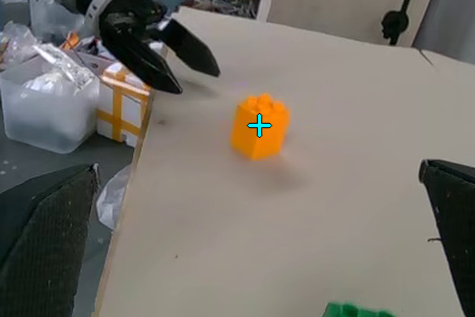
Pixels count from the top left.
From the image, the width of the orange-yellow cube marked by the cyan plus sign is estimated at 4 centimeters.
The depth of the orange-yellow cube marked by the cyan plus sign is 36 centimeters.
